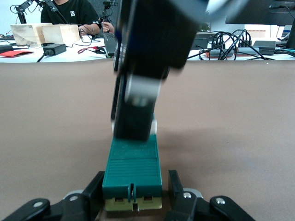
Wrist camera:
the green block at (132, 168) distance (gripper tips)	35 millimetres
